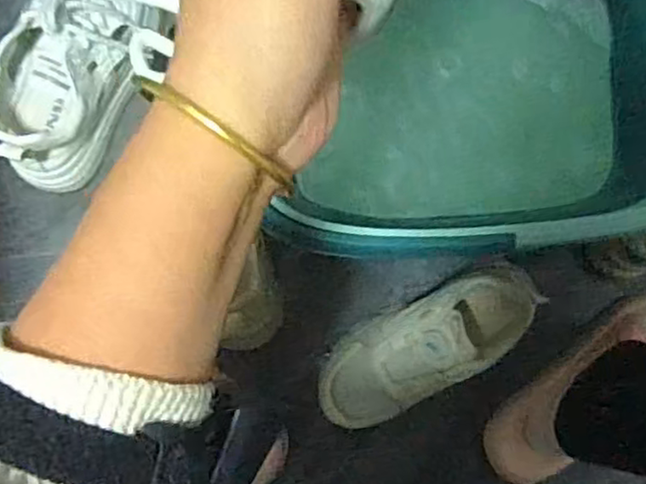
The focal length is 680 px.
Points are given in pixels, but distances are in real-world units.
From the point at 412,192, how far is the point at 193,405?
48.0 centimetres

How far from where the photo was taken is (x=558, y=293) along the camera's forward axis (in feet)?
2.401

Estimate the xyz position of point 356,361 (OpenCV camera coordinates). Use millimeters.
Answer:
(38, 124, 681)

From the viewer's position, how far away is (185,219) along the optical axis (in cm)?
21.9

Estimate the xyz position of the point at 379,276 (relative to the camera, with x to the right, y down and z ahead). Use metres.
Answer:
(0.068, 0.042, 0.757)

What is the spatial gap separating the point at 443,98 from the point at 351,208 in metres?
0.146

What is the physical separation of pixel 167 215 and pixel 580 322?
1.970 ft

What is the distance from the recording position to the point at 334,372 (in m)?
0.683

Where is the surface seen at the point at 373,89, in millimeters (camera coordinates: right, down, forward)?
(56, -145, 699)

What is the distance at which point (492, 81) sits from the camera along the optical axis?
2.310 ft

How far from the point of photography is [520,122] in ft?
2.307

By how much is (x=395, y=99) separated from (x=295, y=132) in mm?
480

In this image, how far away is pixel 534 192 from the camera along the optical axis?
69.6 centimetres

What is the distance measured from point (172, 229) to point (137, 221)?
0.035 feet

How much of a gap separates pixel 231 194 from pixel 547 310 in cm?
58.2

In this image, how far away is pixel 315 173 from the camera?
2.265 ft

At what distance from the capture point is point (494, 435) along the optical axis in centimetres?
70.6

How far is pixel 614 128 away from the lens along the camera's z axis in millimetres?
687
